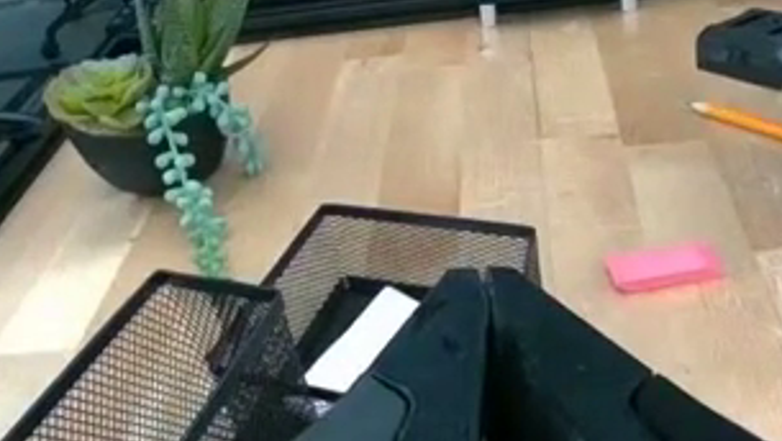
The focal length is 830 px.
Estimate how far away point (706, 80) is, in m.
0.518
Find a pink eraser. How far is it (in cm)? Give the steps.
Pixel: (680, 265)
Endpoints: (610, 274), (719, 261)
Size in the image = sqrt((719 - 610)^2 + (274 - 261)^2) = 110 px
Actual size ≈ 5.0 cm
Distance = focal length * actual size / size in the image = 830 * 5.0 / 110 = 37.7 cm
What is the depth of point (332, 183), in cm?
49.3
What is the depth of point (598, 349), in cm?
8.1
